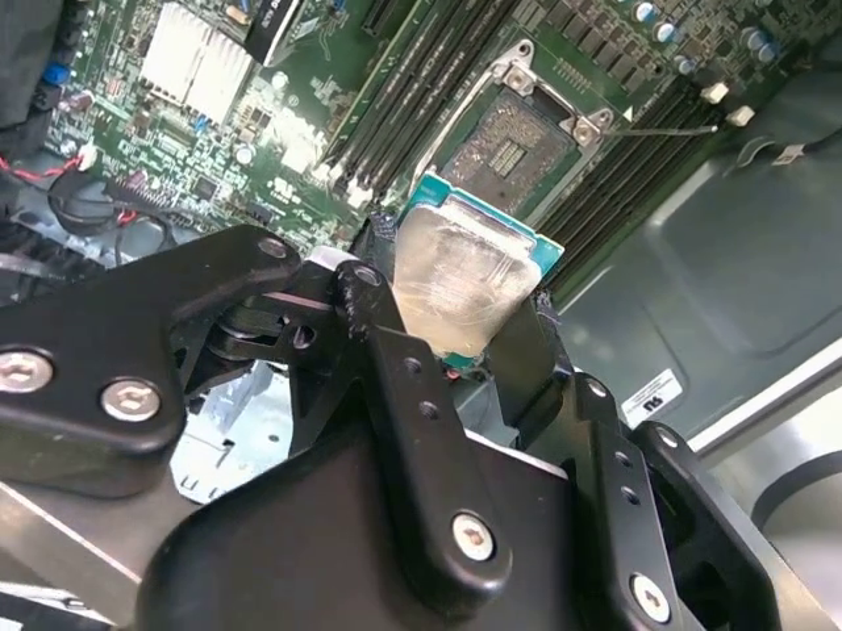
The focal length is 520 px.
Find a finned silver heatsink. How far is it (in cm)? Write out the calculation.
Pixel: (194, 66)
Edge pixels: (175, 102), (211, 26)
Apparent size = √((211 - 175)² + (102 - 26)²) = 84 px
Actual size ≈ 4.3 cm
Distance = focal length × actual size / apparent size = 520 × 4.3 / 84 = 26.6 cm
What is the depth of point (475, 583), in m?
0.057
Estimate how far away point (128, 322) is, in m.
0.070
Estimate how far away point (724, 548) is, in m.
0.090
